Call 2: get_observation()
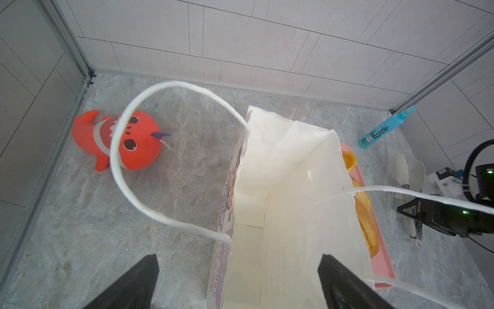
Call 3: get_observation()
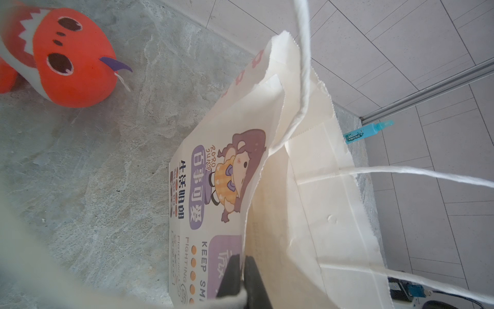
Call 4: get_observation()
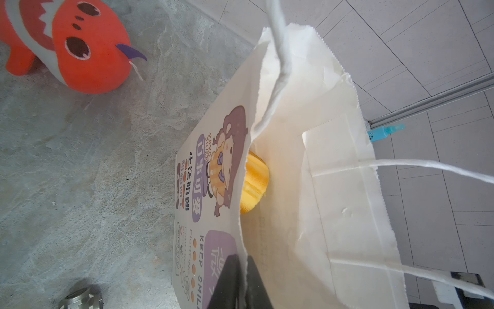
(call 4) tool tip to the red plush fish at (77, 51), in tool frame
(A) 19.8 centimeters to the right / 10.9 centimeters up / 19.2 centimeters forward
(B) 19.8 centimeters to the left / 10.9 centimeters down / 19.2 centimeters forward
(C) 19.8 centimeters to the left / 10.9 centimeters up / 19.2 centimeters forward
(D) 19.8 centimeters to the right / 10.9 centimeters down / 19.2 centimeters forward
(C)
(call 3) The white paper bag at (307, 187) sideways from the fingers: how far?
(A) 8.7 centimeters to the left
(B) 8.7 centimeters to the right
(B)
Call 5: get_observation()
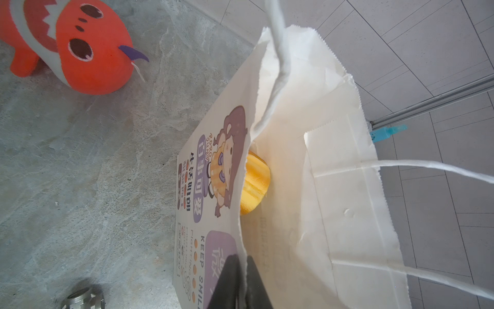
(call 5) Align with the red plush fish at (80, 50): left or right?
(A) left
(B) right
(A)
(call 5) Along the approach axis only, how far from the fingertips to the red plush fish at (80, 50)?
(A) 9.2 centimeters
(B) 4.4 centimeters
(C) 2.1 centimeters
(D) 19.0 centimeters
(D)
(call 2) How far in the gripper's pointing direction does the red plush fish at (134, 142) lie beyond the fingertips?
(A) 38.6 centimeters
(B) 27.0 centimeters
(B)
